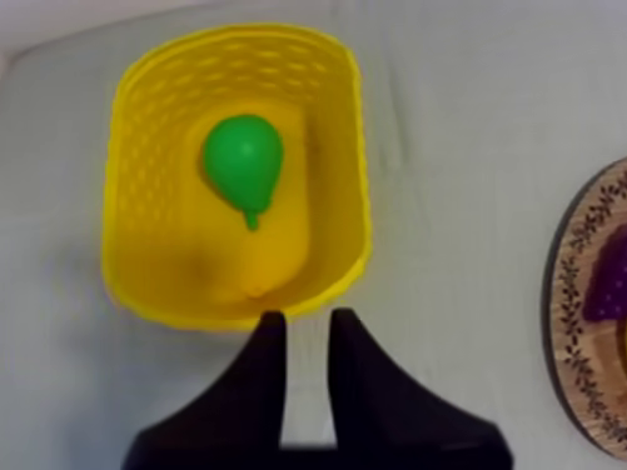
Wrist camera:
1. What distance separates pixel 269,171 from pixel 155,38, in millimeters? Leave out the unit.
234
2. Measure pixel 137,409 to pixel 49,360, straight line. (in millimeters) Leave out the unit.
109
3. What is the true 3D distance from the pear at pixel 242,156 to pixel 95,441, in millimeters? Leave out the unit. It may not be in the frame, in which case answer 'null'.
306
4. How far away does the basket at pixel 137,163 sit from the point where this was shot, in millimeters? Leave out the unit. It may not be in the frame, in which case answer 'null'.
374
